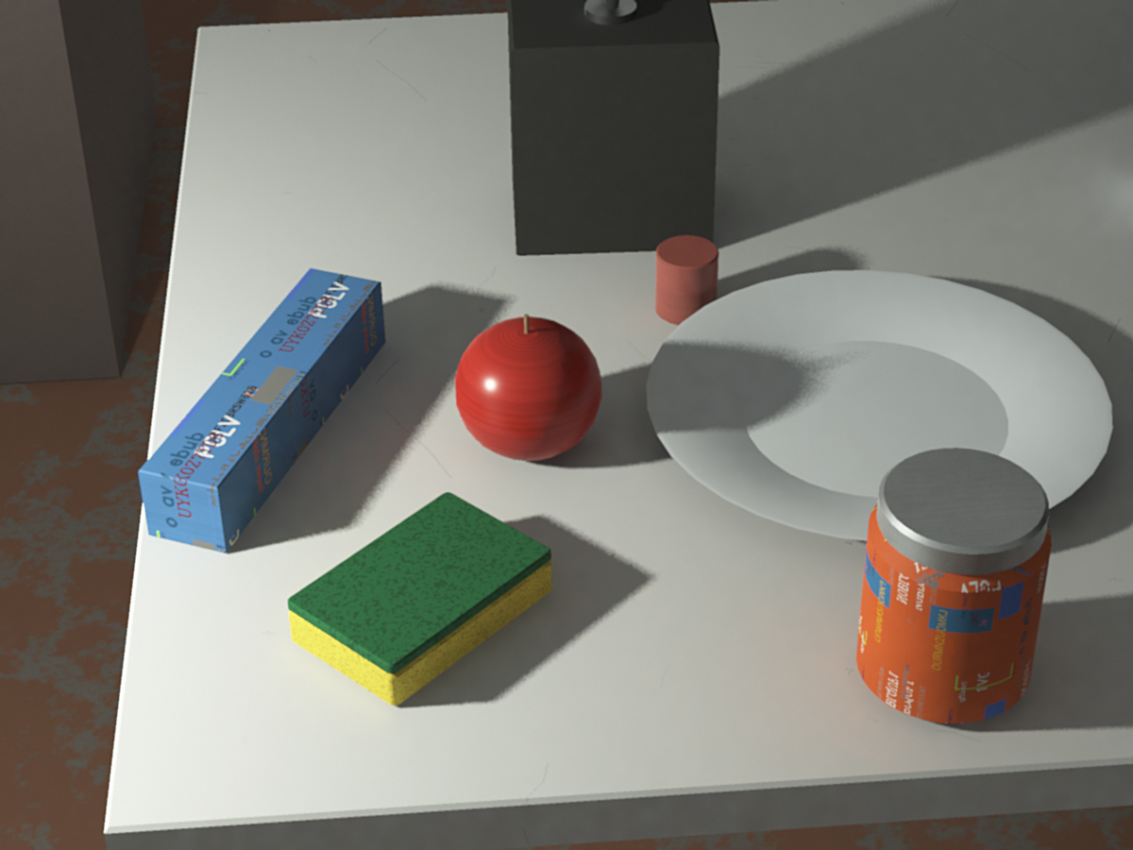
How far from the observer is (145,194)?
9.221 feet

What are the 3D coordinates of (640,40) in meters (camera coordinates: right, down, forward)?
(0.041, -0.211, 1.200)

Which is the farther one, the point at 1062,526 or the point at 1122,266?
the point at 1122,266

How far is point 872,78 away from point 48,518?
3.824 ft

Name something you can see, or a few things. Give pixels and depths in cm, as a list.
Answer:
- cylinder (684,277): 119.3 cm
- plate (868,392): 115.4 cm

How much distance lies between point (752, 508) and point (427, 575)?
0.17 meters

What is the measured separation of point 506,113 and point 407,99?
0.07 meters

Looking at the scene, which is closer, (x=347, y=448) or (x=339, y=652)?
(x=339, y=652)

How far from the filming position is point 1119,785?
3.120 feet

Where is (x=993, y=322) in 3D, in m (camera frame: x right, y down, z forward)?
(0.232, -0.056, 1.188)

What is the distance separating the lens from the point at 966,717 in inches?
37.44

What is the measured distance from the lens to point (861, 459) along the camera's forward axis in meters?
1.11

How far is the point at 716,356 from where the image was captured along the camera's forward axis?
3.835 ft

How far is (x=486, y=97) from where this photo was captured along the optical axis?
142.8cm

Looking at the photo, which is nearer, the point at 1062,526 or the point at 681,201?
the point at 1062,526

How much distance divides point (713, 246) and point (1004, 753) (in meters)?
0.37

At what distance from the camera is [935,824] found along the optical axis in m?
1.93

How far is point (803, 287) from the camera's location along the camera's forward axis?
121.5 cm
